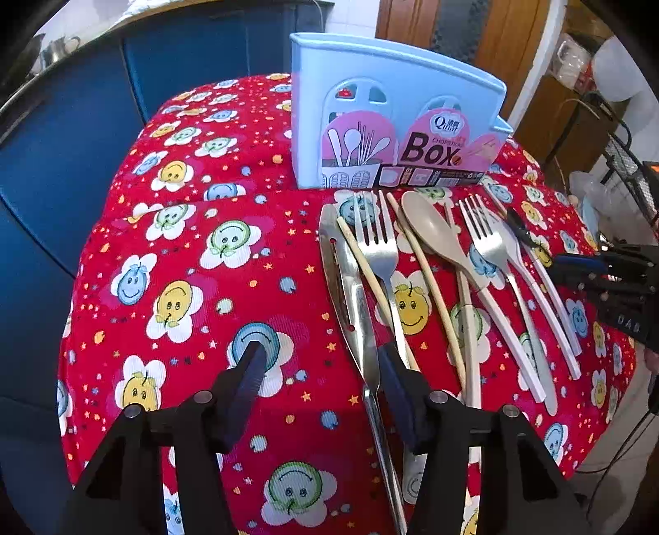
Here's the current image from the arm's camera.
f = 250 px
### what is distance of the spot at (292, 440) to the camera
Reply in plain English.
The spot at (292, 440) sits 10.3 centimeters from the camera.

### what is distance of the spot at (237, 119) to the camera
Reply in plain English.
The spot at (237, 119) sits 23.3 centimeters from the camera.

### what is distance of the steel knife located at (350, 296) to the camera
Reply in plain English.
The steel knife located at (350, 296) sits 13.7 centimeters from the camera.

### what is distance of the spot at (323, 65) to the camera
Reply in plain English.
The spot at (323, 65) sits 10.0 centimeters from the camera.

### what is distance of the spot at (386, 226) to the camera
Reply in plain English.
The spot at (386, 226) sits 15.4 centimeters from the camera.

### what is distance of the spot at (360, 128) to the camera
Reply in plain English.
The spot at (360, 128) sits 13.7 centimeters from the camera.

